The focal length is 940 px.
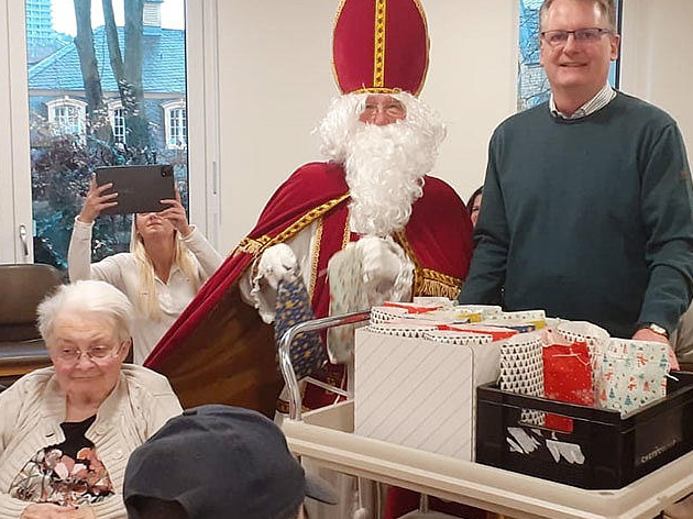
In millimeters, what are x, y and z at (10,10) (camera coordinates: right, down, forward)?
(-1645, -1220, 4631)

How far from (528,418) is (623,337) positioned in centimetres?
76

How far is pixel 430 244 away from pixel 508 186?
0.28 meters

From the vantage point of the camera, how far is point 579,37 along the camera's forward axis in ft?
7.21

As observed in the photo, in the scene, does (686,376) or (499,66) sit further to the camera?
(499,66)

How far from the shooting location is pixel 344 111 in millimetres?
2582

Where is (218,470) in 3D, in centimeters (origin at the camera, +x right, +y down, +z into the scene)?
(-14, 23, 102)

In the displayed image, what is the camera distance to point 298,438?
1.83 meters

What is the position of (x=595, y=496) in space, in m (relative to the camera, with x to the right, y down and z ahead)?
(0.39, 0.37, 1.45)

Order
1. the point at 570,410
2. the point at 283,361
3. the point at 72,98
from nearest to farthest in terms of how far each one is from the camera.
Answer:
the point at 570,410, the point at 283,361, the point at 72,98

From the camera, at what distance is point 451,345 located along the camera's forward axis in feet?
5.41

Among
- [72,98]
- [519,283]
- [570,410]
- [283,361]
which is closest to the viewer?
[570,410]

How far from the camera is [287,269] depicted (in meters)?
2.37

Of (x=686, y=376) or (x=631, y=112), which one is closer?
(x=686, y=376)

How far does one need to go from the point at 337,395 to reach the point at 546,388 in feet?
2.97

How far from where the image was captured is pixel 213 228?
4954 mm

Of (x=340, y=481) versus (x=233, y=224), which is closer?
(x=340, y=481)

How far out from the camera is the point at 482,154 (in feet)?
17.3

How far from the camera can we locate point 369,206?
2450 millimetres

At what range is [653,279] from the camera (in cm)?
210

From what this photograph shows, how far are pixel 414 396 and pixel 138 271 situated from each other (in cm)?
184

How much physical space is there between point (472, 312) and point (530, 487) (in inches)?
17.7

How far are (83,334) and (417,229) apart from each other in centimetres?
90
